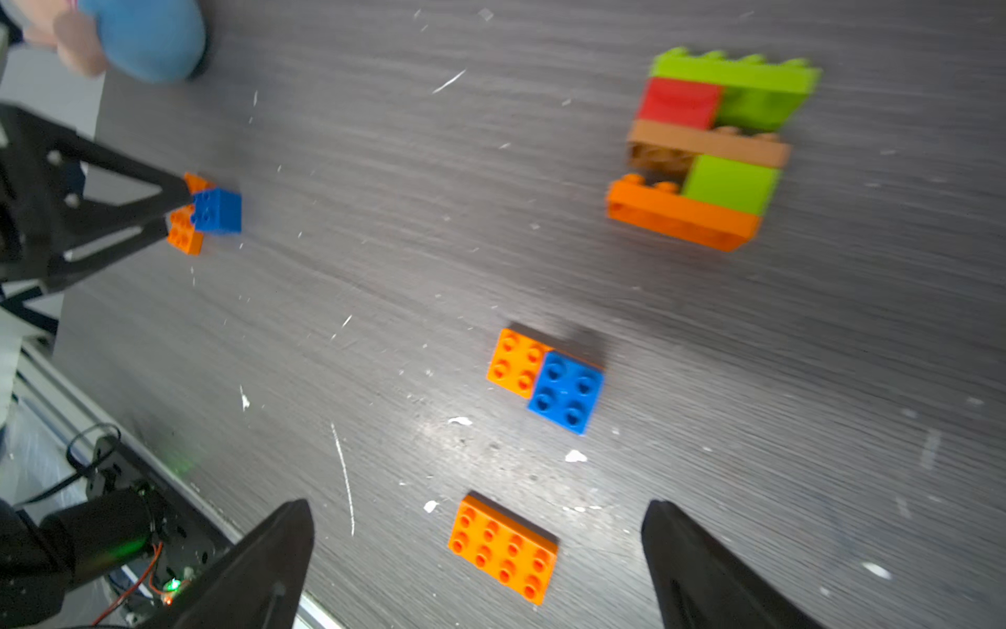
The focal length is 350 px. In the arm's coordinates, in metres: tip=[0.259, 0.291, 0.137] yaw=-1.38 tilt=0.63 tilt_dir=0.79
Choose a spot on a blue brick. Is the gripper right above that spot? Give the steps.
Blue brick: at (567, 387)
Spot straight below the gripper: (558, 429)
Gap right in the image: about 0.004 m
Gap up in the image: about 0.021 m
Image right, in the arm's axes = (cos(yaw), sin(yaw)) = (cos(-1.38), sin(-1.38)) = (0.190, -0.982)
Image up, in the arm's axes = (-sin(yaw), cos(yaw)) = (0.982, 0.190)
Move = gap right * image right + gap up * image up = 0.004 * (0.190, -0.982) + 0.021 * (0.982, 0.190) = (0.021, 0.000) m
Goal = tip + move = (0.259, 0.291) + (0.021, 0.000) = (0.280, 0.291) m
Length of the move = sqrt(0.021^2 + 0.000^2) = 0.021 m
Lined up (within 0.02 m)? 0.021 >= 0.02, so no
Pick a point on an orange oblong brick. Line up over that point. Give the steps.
Orange oblong brick: at (655, 208)
Spot straight below the gripper: (558, 429)
Gap right in the image: about 0.046 m
Gap up in the image: about 0.102 m
Image right, in the arm's axes = (cos(yaw), sin(yaw)) = (cos(-1.38), sin(-1.38)) = (0.190, -0.982)
Image up, in the arm's axes = (-sin(yaw), cos(yaw)) = (0.982, 0.190)
Move = gap right * image right + gap up * image up = 0.046 * (0.190, -0.982) + 0.102 * (0.982, 0.190) = (0.109, -0.026) m
Goal = tip + move = (0.259, 0.291) + (0.109, -0.026) = (0.368, 0.265) m
Length of the move = sqrt(0.109^2 + (-0.026)^2) = 0.112 m
Lined up before the move (within 0.02 m)? 0.112 >= 0.02, so no
